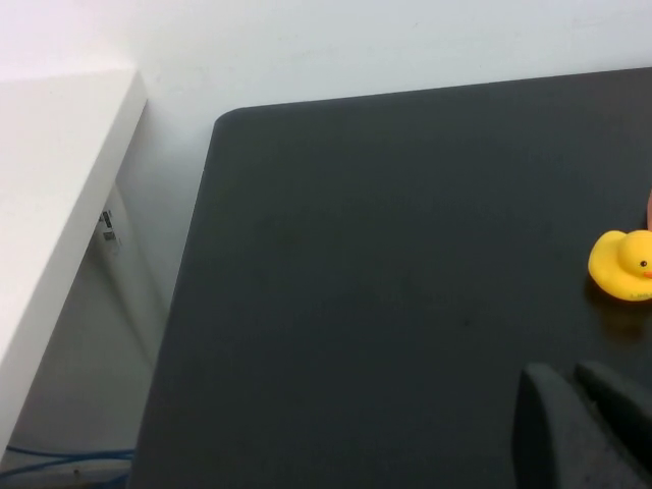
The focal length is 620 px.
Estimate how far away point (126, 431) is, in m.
1.052
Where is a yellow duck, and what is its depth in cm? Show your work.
Position in the image: (623, 264)
Edge pixels: (619, 231), (619, 297)
Span in pixels = 297 - 231 = 66 px
Real span ~ 4.3 cm
Depth = focal length * real span / span in pixels = 620 * 4.3 / 66 = 40.4 cm
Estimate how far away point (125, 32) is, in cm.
62.2
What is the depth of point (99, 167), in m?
0.541
